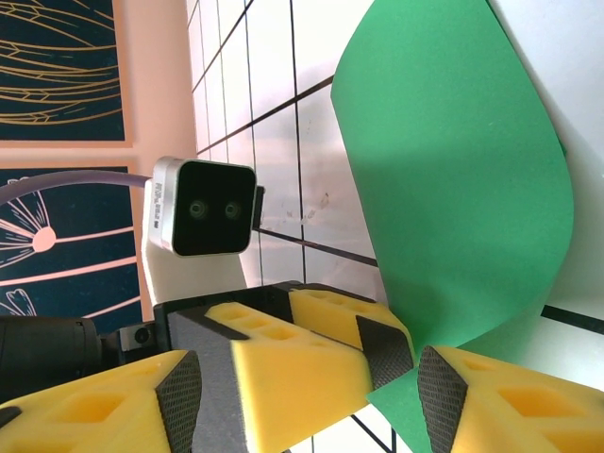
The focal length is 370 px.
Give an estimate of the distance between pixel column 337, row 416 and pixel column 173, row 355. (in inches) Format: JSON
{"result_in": 2.0}
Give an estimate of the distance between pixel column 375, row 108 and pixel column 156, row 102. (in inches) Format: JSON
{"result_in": 22.0}
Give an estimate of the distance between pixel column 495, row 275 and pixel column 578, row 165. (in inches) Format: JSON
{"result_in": 1.6}
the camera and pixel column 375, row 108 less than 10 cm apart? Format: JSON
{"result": false}
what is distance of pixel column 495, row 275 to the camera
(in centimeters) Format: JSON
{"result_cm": 12.4}
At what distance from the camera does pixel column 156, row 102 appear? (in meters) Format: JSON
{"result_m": 0.630}
